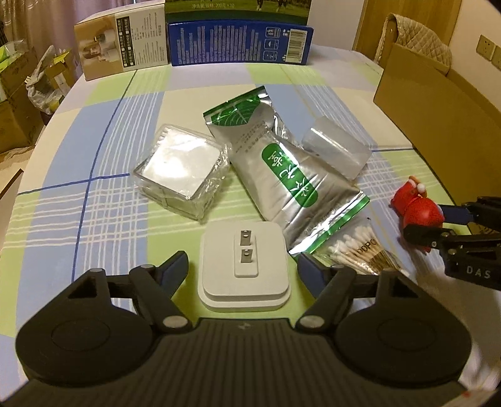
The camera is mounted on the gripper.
Is the white charger's width bigger than 4 cm?
A. Yes
B. No
A

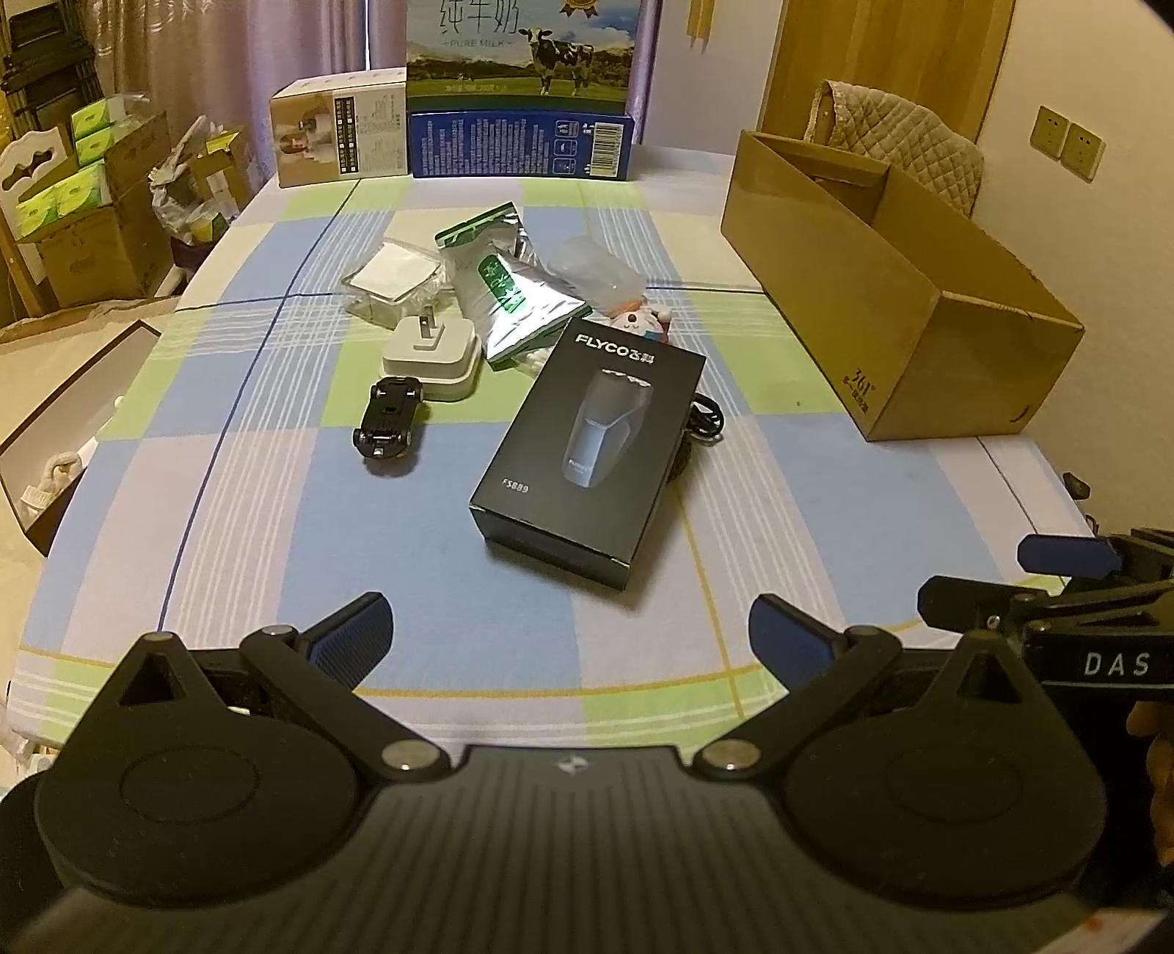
Is the black shaver box at [569, 492]'s width bigger than 4.3 cm?
A. Yes
B. No
A

